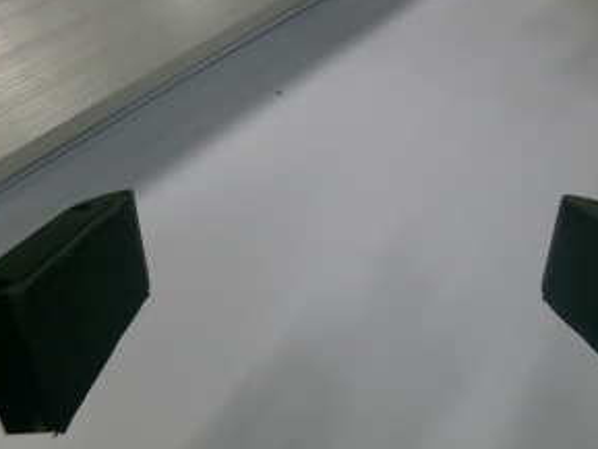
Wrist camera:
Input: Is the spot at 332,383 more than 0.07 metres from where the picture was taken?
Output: Yes
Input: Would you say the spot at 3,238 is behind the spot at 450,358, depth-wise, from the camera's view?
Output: Yes
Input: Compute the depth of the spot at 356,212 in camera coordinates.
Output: 0.183 metres
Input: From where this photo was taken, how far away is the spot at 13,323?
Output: 0.063 metres
